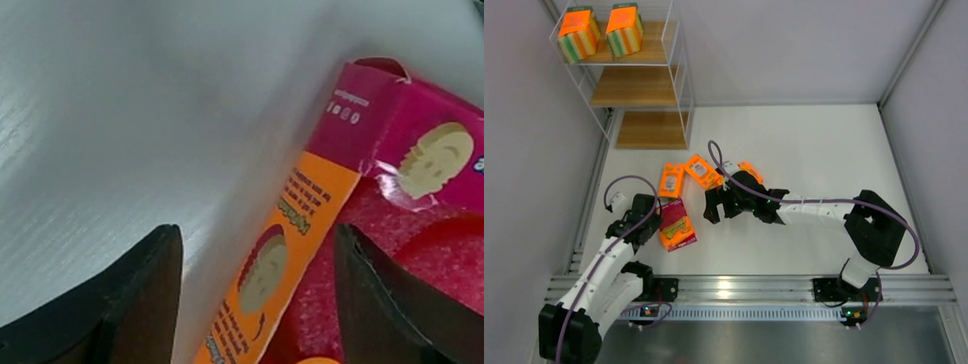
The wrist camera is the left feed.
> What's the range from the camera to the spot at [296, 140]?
18.5 cm
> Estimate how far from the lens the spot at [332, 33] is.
17.8 cm
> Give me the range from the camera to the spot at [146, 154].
17.5 cm
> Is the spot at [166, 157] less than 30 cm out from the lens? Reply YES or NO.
YES
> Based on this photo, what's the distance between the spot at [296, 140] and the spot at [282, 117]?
0.9 cm
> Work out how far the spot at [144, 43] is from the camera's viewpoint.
16.6 cm
